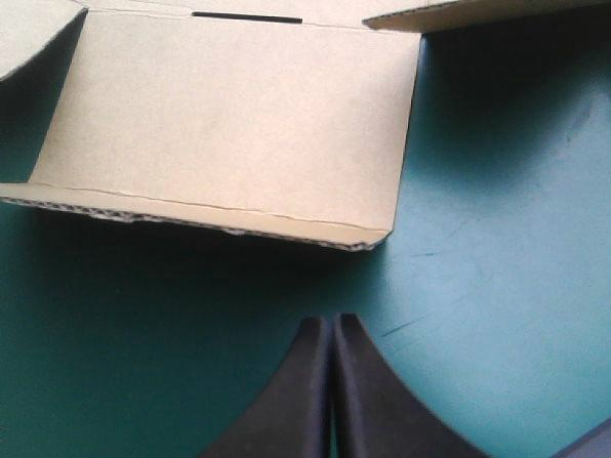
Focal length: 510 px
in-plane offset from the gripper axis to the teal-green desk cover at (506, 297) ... right by 7.3 cm; down by 3.1 cm
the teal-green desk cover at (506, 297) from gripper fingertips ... 11.4 cm
